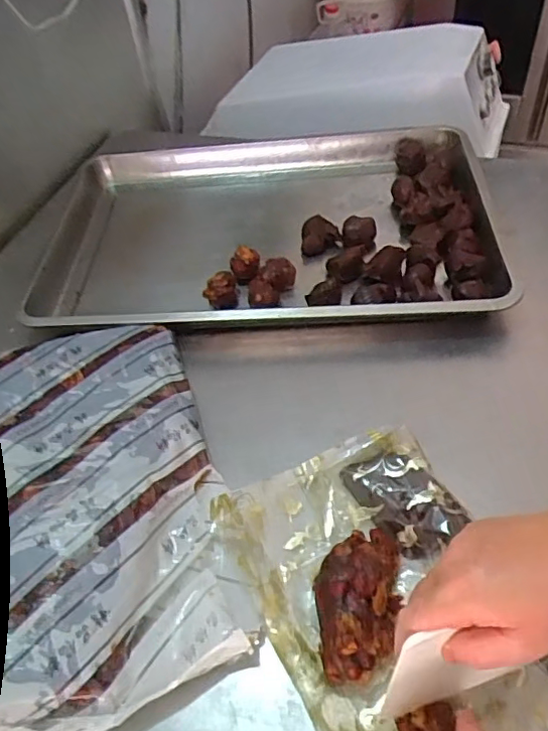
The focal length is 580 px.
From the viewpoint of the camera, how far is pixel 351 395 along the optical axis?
2.128ft

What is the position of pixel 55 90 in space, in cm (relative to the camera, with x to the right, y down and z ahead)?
(-34.4, -43.4, 90.7)

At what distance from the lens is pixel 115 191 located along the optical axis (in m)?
0.933

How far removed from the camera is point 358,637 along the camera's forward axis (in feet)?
1.369

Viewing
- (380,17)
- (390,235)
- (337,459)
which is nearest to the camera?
(337,459)

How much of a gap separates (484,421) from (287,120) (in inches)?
28.76

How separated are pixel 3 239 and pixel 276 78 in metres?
0.613

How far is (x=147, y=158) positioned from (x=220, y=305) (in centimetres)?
37.1

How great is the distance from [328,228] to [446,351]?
0.242 meters

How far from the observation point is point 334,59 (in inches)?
43.82

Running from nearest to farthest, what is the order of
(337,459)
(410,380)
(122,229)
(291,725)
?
1. (291,725)
2. (337,459)
3. (410,380)
4. (122,229)

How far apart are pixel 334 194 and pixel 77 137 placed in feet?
1.538

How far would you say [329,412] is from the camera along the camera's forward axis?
0.640m

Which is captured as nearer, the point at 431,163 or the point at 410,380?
the point at 410,380

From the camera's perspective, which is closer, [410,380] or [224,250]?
[410,380]

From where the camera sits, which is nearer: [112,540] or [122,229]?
[112,540]

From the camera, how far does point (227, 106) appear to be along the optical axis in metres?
1.110

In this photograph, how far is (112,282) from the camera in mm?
787

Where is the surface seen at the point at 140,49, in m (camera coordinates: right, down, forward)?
(-0.270, -0.638, 1.165)

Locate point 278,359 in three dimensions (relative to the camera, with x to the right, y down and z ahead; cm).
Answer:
(0.5, -0.7, 68.8)

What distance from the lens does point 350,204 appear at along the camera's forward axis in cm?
85.1

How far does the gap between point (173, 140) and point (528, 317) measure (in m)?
0.692

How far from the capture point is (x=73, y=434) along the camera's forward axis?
0.548 metres
